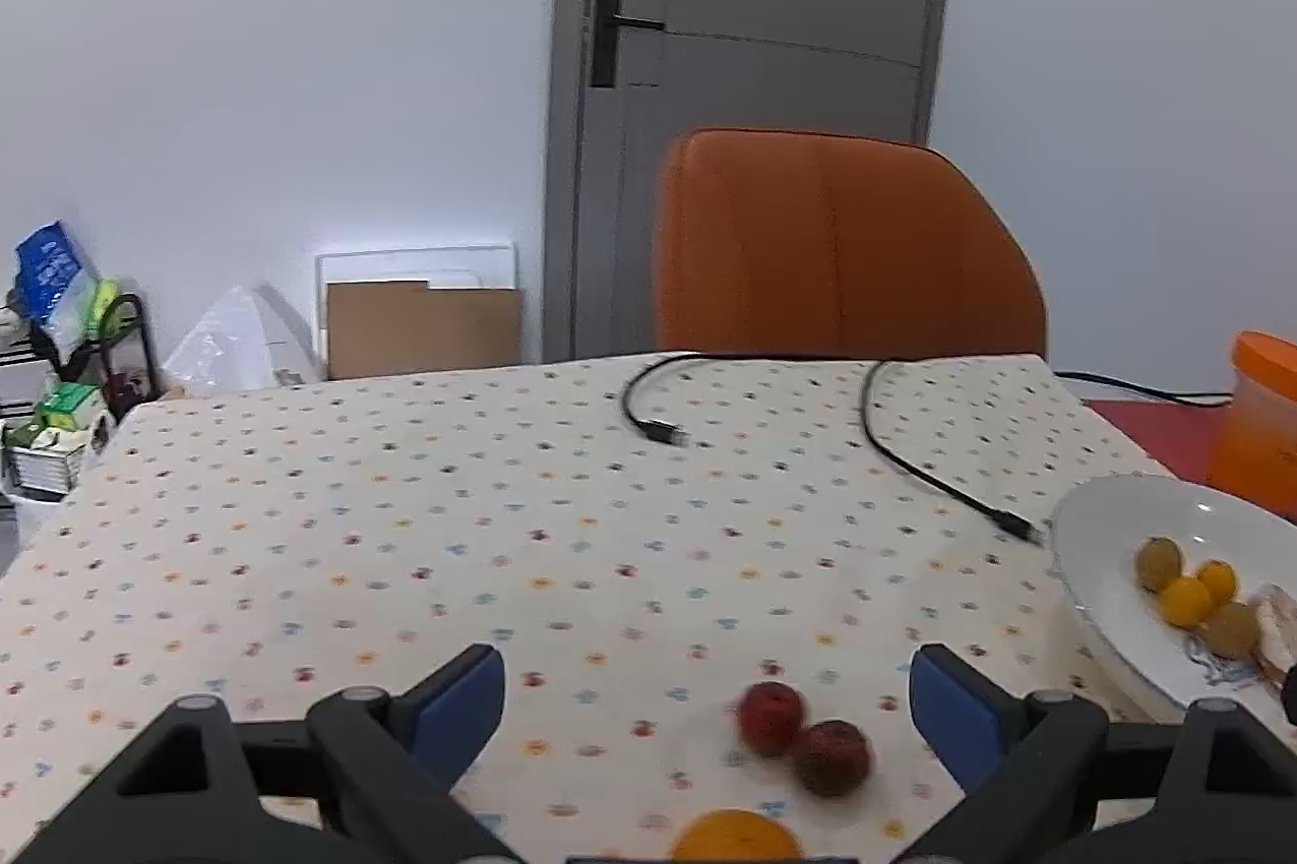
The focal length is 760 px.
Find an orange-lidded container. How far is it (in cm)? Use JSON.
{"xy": [1291, 396], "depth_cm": 38.1}
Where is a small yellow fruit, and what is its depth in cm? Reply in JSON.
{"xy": [1184, 603], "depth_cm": 29.8}
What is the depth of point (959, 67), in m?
1.487
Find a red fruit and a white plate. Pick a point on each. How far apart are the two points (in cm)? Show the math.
Red fruit: pixel (771, 708), depth ~ 24.2 cm
White plate: pixel (1195, 510), depth ~ 35.4 cm
Difference across the image ~ 25.2 cm
Depth difference = 35.4 - 24.2 = 11.2 cm
Total distance = sqrt(difference across the image**2 + depth difference**2) = sqrt(25.2**2 + 11.2**2) = 27.6 cm
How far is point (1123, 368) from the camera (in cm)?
113.4
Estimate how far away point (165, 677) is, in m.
0.234
